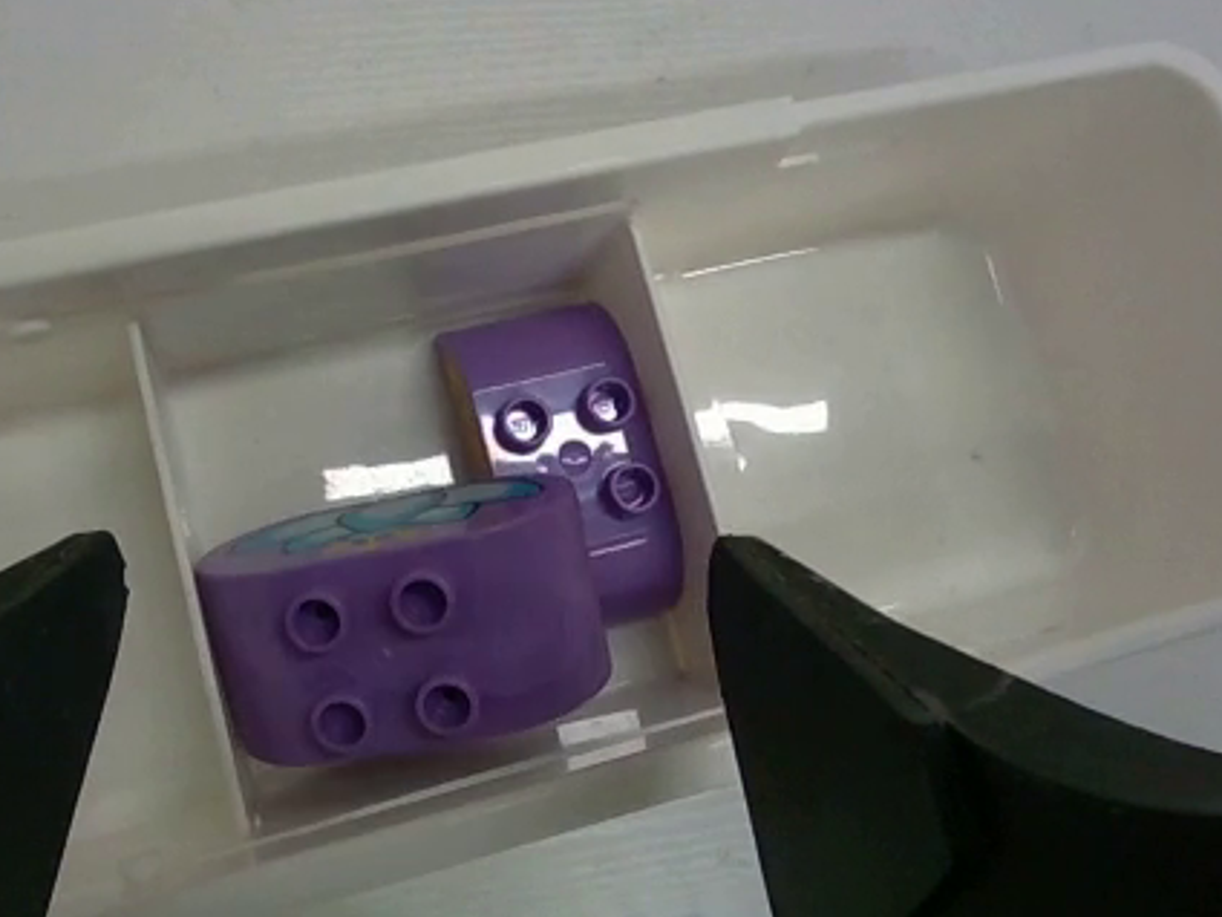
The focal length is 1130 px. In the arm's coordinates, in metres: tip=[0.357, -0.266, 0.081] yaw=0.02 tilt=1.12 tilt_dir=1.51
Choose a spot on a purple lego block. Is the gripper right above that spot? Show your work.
Purple lego block: at (413, 621)
Where the gripper would land: (417, 572)
Error right in the image ≈ 0.000 m
Error up in the image ≈ -0.007 m
Image right, in the arm's axes = (cos(yaw), sin(yaw)) = (cos(0.02), sin(0.02)) = (1.000, 0.020)
Image up, in the arm's axes = (-sin(yaw), cos(yaw)) = (-0.020, 1.000)
Move = error right · image right + error up · image up = 0.000 · (1.000, 0.020) + (-0.007) · (-0.020, 1.000) = (0.000, -0.007) m
Goal = tip + move = (0.357, -0.266) + (0.000, -0.007) = (0.357, -0.273) m
Distance to move = √(0.000² + (-0.007)²) = 0.007 m
Lined up (within 0.02 m)? 0.007 < 0.02, so yes
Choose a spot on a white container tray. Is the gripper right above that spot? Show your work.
White container tray: at (969, 341)
Where the gripper would land: (417, 572)
Error right in the image ≈ 0.128 m
Error up in the image ≈ 0.058 m
Image right, in the arm's axes = (cos(yaw), sin(yaw)) = (cos(0.02), sin(0.02)) = (1.000, 0.020)
Image up, in the arm's axes = (-sin(yaw), cos(yaw)) = (-0.020, 1.000)
Move = error right · image right + error up · image up = 0.128 · (1.000, 0.020) + 0.058 · (-0.020, 1.000) = (0.127, 0.061) m
Goal = tip + move = (0.357, -0.266) + (0.127, 0.061) = (0.484, -0.205) m
Distance to move = √(0.127² + 0.061²) = 0.141 m
Lined up (within 0.02 m)? 0.141 ≥ 0.02, so no
